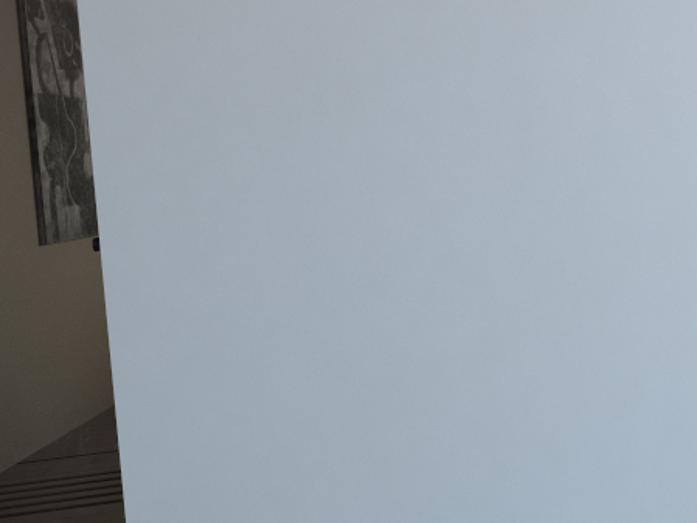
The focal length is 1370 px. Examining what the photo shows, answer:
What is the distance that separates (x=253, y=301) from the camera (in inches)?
88.1

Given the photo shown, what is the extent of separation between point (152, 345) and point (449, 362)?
1.52 ft

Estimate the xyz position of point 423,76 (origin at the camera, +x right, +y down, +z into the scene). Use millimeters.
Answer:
(116, -292, 2178)

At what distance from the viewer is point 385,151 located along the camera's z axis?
2193mm

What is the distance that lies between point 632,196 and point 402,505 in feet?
2.02

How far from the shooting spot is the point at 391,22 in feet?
7.14

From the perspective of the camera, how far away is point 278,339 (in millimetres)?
2238

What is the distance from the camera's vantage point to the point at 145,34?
2.23 meters

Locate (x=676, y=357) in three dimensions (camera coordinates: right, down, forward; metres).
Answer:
(0.52, 0.16, 2.16)

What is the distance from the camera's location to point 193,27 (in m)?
2.22

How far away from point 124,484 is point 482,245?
2.20ft

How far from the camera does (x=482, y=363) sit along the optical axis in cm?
220

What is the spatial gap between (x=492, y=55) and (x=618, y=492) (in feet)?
2.40

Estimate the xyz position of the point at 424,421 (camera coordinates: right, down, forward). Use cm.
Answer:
(12, 25, 222)

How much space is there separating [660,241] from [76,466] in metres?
4.03

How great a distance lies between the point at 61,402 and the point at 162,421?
440cm

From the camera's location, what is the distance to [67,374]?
21.8 ft

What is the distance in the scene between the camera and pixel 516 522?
87.1 inches
